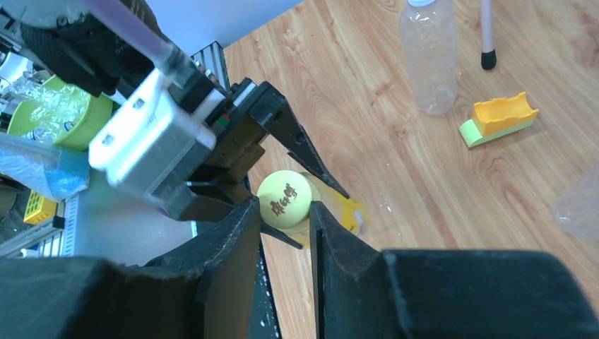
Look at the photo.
Prompt: The spot at pixel (164,109) — depth? Measure in m.
Response: The camera is 0.116 m from the spot at pixel (164,109).

Prompt: Depth difference? the spot at pixel (86,246) vs. the spot at pixel (524,198). Measure in m.
Response: The spot at pixel (86,246) sits 0.300 m further back.

Prompt: Is the spot at pixel (418,172) more in the foreground than the spot at pixel (111,252)?
Response: yes

Prompt: From where this photo was taken, how far away is the spot at pixel (107,144)? Measure in m.
Response: Depth: 0.123 m.

Prompt: Distance between the spot at pixel (107,144) and the spot at pixel (164,109) please
Measure in m.
Response: It comes to 0.030 m.

Prompt: How far is the spot at pixel (571,177) from me, looking through this camera? Measure in m.
Response: It's 0.366 m away.

